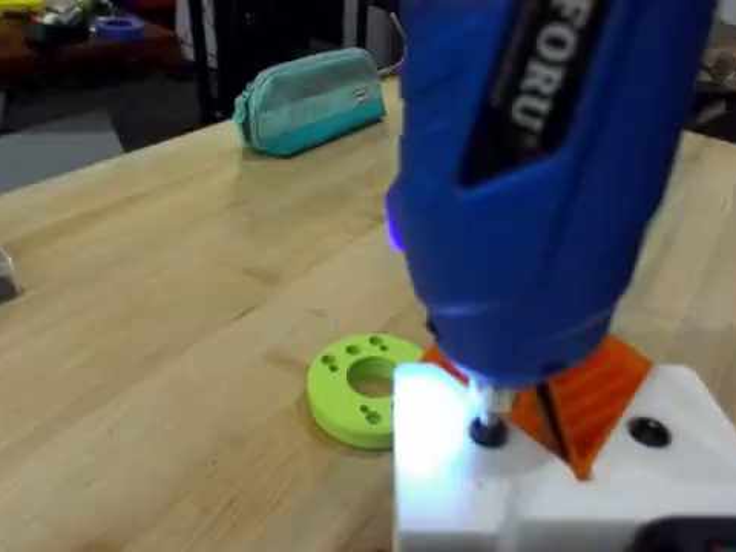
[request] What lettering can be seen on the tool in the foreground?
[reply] White letters reading "FORU"
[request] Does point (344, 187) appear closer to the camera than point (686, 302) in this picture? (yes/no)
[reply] No.
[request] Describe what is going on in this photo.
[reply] A blue handheld tool is held upright over a white part, with its tip at a dark hole and a bright light shining on the surface. Around it on a light wooden table are an orange piece, a green ring and a zippered pouch. The background is a dim, cluttered room.
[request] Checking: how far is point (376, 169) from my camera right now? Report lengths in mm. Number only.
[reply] 628
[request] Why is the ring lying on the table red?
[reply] It isn't red; it's lime green.
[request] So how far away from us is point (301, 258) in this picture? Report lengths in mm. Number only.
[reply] 488
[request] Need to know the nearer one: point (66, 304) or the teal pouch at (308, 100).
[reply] point (66, 304)
